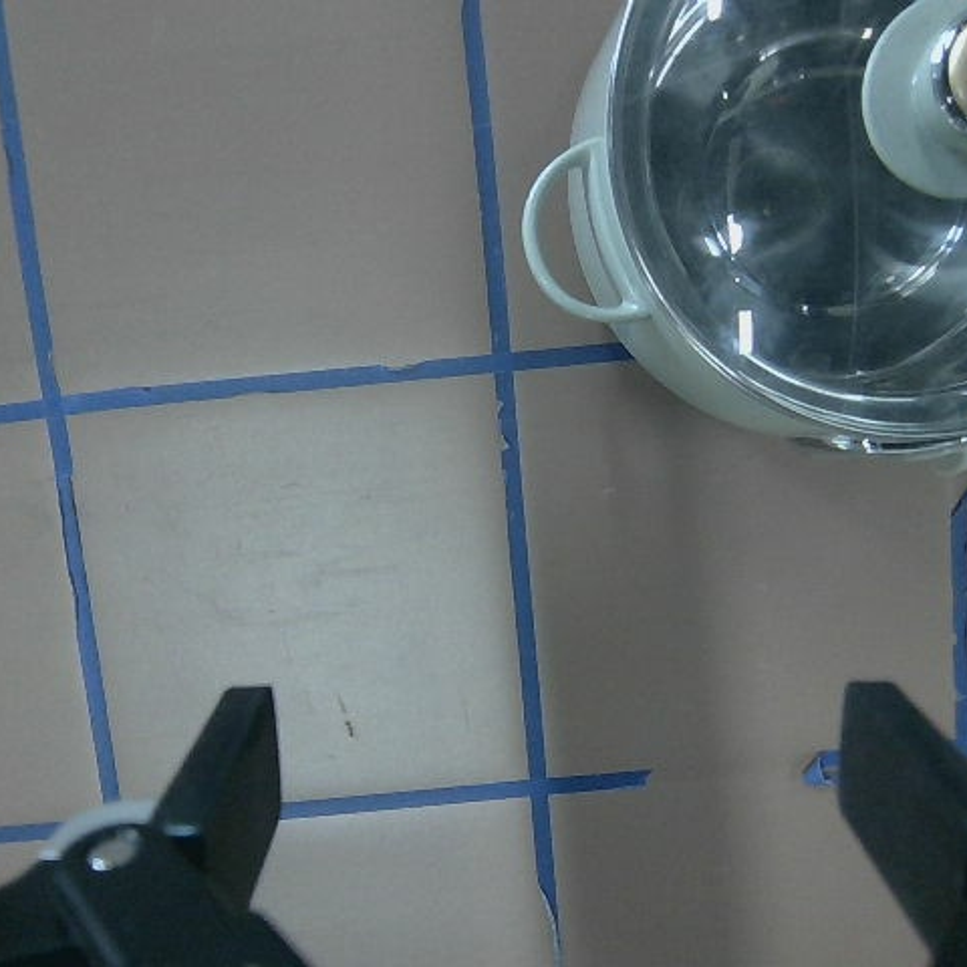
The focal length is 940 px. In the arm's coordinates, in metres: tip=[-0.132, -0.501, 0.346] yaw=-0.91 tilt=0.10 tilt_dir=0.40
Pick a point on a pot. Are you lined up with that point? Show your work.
Pot: at (843, 210)
Where the gripper would land: (510, 484)
Offset right in the picture: about 0.144 m
Offset up in the picture: about 0.126 m
Picture right, in the arm's axes = (cos(yaw), sin(yaw)) = (cos(-0.91), sin(-0.91)) = (0.614, -0.790)
Picture up, in the arm's axes = (-sin(yaw), cos(yaw)) = (0.790, 0.614)
Move = offset right * picture right + offset up * picture up = 0.144 * (0.614, -0.790) + 0.126 * (0.790, 0.614) = (0.188, -0.036) m
Goal = tip + move = (-0.132, -0.501) + (0.188, -0.036) = (0.056, -0.537) m
Distance to move = sqrt(0.188^2 + (-0.036)^2) = 0.191 m
Lined up (within 0.02 m)? 0.191 >= 0.02, so no
